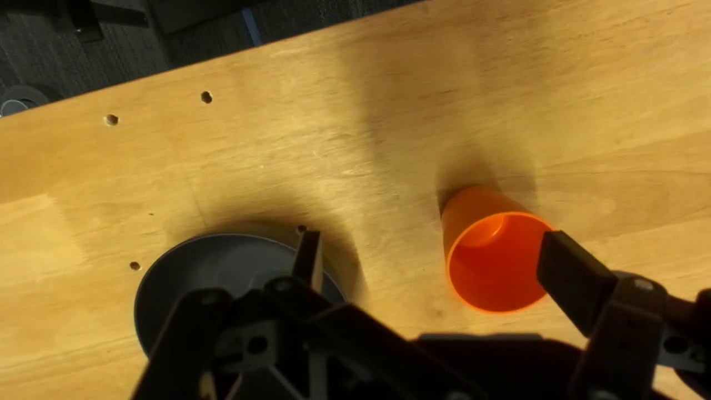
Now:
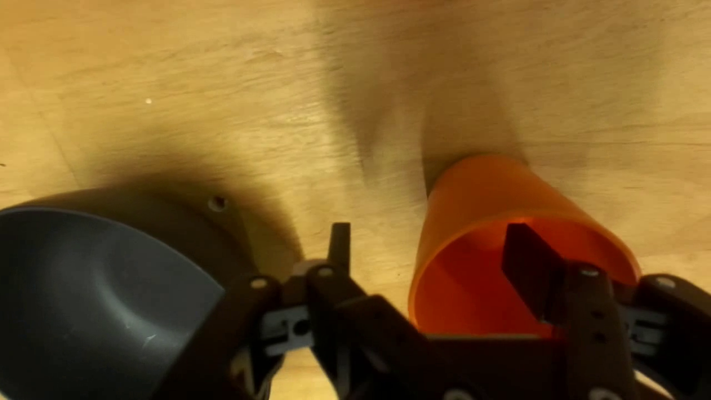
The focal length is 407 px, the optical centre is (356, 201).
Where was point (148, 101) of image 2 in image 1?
[261, 166]
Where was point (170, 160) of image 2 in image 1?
[272, 203]
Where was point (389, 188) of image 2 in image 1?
[415, 211]
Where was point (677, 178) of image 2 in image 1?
[587, 193]
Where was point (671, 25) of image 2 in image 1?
[569, 110]
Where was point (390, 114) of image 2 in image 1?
[415, 165]
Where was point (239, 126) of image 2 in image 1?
[320, 179]
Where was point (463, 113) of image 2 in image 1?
[459, 163]
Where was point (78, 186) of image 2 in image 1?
[204, 225]
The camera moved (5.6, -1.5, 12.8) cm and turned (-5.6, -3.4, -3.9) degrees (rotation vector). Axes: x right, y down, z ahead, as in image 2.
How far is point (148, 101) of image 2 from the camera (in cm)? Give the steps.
In image 1: (261, 166)
Lens distortion: small
Without the rotation = (261, 166) rotated by (5.6, 3.4, 3.9) degrees = (289, 121)
Shift in x = 289 − 148 = 141 px
Pixels from centre = 289 − 356 = -67 px
Depth = (focal length × move right − pixels from centre × move ahead) ÷ shift = (407 × 5.6 − (-67) × 12.8) ÷ 141 = (2279.2 − (-857.6)) ÷ 141 = 3136.8 ÷ 141 = 22.2 cm
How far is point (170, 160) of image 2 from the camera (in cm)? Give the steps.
In image 1: (272, 203)
Lens distortion: small
Without the rotation = (272, 203) rotated by (5.6, 3.4, 3.9) degrees = (298, 158)
Shift in x = 298 − 170 = 128 px
Pixels from centre = 298 − 356 = -58 px
Depth = (focal length × move right − pixels from centre × move ahead) ÷ shift = (407 × 5.6 − (-58) × 12.8) ÷ 128 = (2279.2 − (-742.4)) ÷ 128 = 3021.6 ÷ 128 = 23.6 cm
